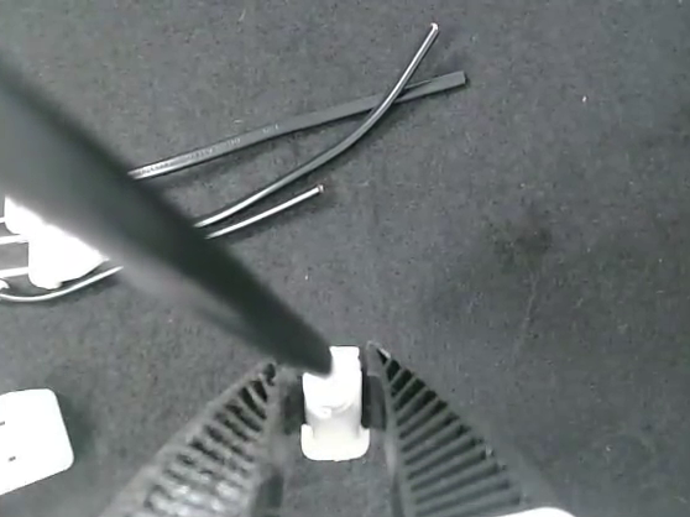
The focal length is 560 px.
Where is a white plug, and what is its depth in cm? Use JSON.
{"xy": [333, 410], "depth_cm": 11.8}
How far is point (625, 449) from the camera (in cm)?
16.6
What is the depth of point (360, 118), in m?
0.196
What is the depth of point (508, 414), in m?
0.173
